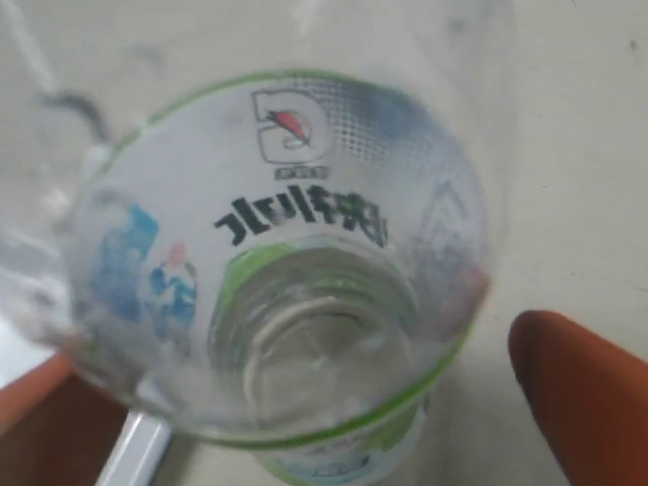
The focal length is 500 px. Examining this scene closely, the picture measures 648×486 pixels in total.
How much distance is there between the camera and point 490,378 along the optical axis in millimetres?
213

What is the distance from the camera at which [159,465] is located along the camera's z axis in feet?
0.663

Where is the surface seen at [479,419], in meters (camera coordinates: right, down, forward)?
(0.064, 0.080, 0.205)

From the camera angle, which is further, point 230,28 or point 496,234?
point 230,28

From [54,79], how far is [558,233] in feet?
1.071

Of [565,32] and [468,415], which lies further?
[565,32]

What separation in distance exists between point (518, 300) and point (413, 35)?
7.54 inches

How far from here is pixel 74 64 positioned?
346 millimetres

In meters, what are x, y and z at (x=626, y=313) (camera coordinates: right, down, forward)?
(0.135, 0.040, 0.224)

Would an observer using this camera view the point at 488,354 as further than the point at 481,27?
No

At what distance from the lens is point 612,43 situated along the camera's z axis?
1.027 ft

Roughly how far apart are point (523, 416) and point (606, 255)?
8.9cm

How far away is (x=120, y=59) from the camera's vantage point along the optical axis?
1.133 feet

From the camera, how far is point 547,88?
0.298 m

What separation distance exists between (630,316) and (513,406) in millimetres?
69

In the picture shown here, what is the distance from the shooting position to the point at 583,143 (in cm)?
27.4

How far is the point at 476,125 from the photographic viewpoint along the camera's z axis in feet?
0.945

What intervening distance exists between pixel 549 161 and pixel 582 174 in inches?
0.69

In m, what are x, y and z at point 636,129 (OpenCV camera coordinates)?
(0.173, -0.052, 0.277)

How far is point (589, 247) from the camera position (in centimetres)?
24.2

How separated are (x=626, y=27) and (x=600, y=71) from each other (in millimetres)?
46
